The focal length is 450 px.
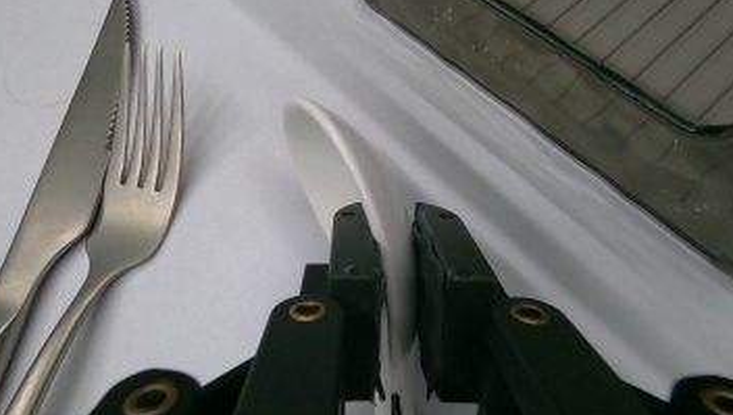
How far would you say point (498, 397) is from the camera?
0.225 ft

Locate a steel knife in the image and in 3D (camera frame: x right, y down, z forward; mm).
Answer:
(63,197), at (-89, -3, 128)

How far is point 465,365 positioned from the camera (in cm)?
7.5

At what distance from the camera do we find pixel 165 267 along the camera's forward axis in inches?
4.72

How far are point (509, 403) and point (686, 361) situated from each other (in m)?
0.065

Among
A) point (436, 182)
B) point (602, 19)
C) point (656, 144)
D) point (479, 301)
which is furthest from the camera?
point (602, 19)

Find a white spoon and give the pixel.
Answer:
[340, 161]

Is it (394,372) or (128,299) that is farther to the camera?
(128,299)

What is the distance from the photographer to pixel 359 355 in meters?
0.075

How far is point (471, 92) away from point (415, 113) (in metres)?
0.018

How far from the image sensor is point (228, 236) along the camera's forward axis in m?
0.123

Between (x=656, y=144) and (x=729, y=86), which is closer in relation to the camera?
(x=656, y=144)

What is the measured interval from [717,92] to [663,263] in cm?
5.9

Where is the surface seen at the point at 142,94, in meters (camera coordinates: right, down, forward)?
(-0.073, -0.037, 0.144)

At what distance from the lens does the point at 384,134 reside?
0.133m

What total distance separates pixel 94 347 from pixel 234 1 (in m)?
0.121

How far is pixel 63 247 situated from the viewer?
122mm

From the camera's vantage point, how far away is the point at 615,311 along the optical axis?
0.359ft

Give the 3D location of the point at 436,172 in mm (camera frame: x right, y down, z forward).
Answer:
(19, -10, 127)
